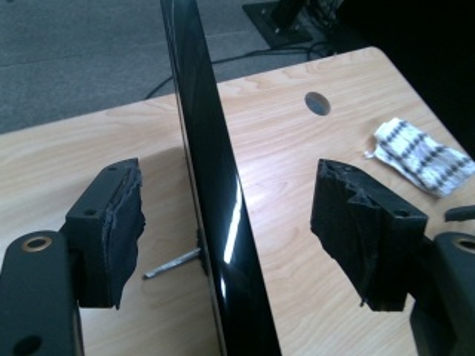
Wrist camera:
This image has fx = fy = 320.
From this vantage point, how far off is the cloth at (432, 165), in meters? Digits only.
0.507
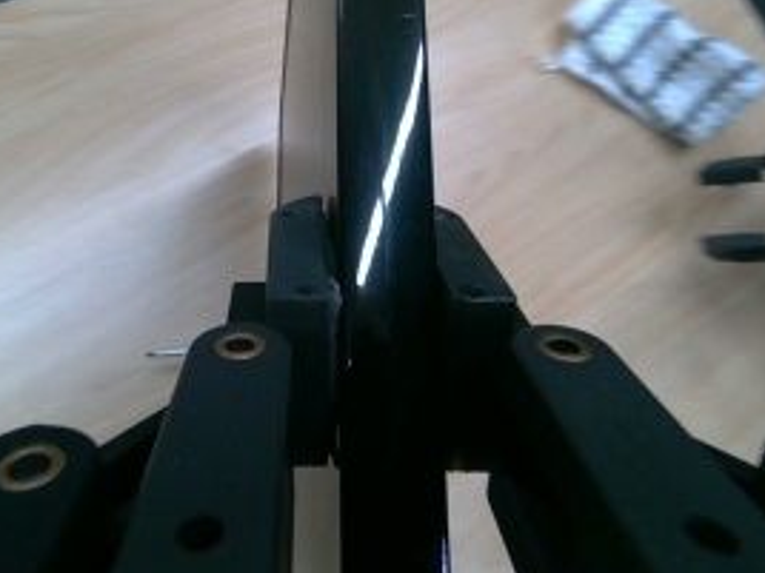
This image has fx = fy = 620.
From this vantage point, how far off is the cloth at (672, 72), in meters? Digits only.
0.477
